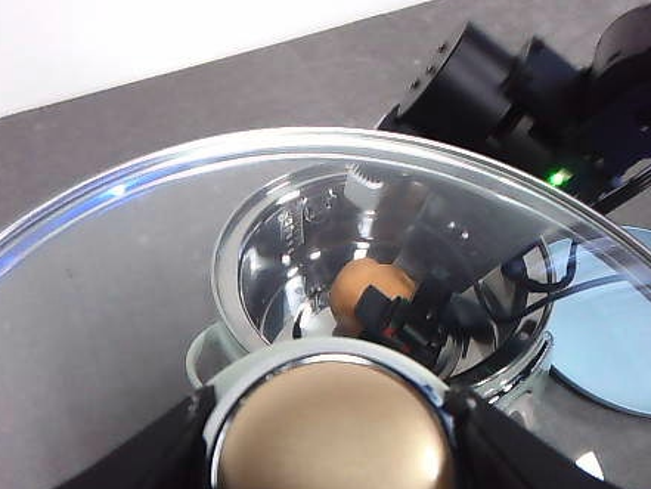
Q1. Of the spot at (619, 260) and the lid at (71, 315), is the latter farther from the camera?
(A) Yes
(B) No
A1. A

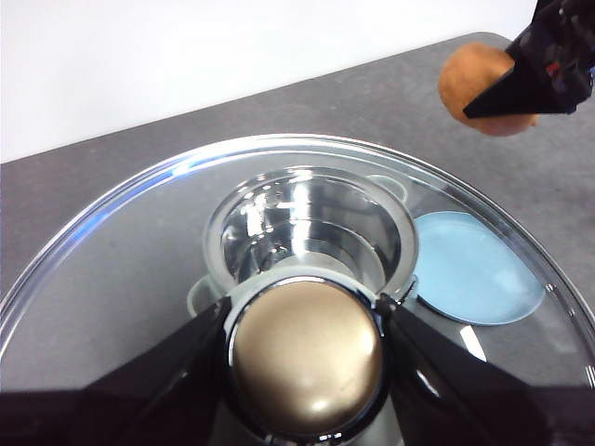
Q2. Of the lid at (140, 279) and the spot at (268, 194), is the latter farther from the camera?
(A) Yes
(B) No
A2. B

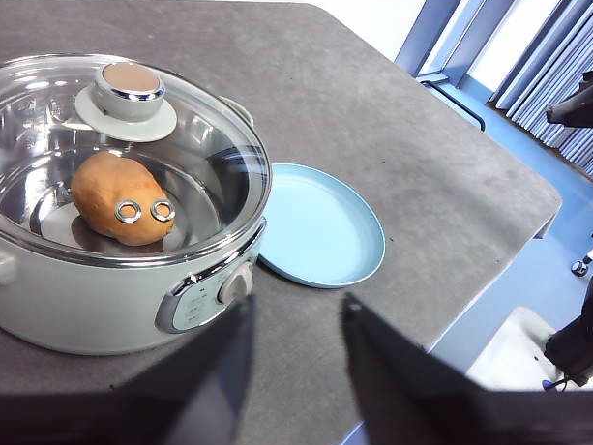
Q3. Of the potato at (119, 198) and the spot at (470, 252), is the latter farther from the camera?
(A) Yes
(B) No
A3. A

